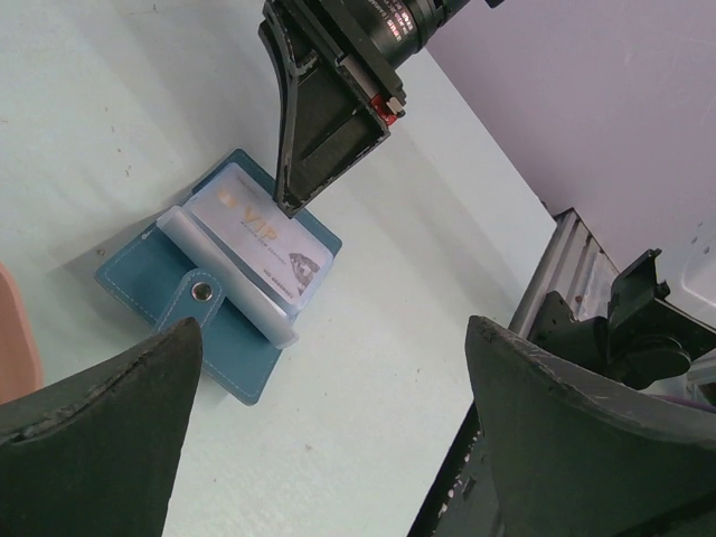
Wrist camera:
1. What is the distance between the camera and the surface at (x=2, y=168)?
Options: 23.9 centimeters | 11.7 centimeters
23.9 centimeters
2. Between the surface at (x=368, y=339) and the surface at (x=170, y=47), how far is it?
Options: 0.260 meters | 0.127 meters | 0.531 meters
0.260 meters
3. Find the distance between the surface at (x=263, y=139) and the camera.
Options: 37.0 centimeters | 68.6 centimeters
37.0 centimeters
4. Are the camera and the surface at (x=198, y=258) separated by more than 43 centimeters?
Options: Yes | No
No
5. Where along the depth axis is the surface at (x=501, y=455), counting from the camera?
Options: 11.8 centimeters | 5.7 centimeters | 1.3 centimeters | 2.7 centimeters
11.8 centimeters
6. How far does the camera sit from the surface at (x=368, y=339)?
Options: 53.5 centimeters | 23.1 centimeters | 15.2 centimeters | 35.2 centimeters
35.2 centimeters
